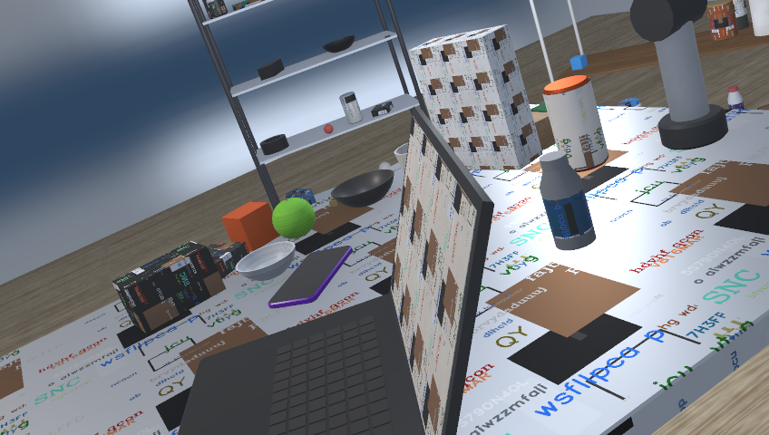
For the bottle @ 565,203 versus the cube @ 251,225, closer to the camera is the bottle.
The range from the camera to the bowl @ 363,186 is 1286 millimeters.
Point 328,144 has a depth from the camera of 5721 millimeters.
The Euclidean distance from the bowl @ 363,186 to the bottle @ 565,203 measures 525 millimeters.
